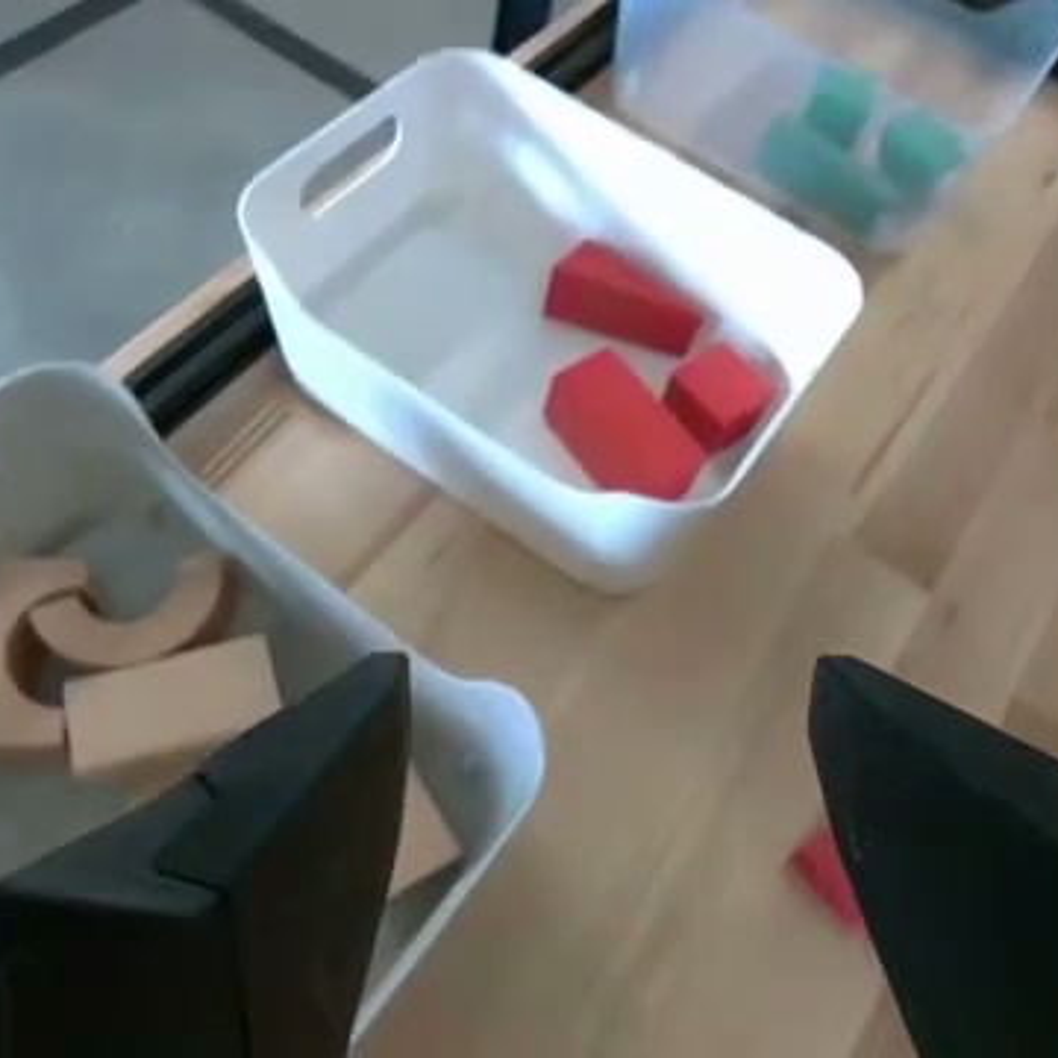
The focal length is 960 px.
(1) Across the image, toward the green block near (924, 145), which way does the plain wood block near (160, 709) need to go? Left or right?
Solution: right
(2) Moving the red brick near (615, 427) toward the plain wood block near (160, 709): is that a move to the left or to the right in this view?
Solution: left
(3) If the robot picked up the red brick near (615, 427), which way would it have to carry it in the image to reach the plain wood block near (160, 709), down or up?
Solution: down
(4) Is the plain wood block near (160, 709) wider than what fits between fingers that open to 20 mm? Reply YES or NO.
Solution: YES
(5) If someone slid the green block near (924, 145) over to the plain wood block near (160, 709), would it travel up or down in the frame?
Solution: down
